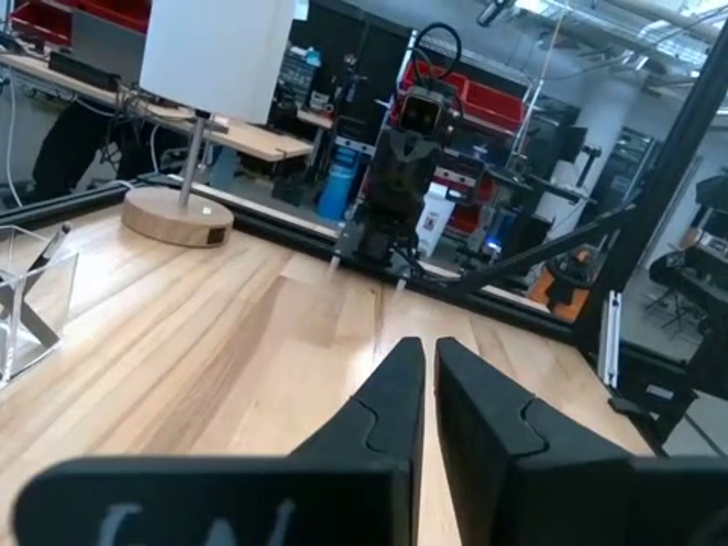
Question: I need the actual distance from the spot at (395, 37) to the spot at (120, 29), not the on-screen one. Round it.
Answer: 8 ft

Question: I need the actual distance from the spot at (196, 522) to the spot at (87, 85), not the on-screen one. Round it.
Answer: 7 ft

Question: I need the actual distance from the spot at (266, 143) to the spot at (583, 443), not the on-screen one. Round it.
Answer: 7 ft

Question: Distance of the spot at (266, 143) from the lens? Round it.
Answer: 7 ft

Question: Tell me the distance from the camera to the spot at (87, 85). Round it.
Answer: 6 ft

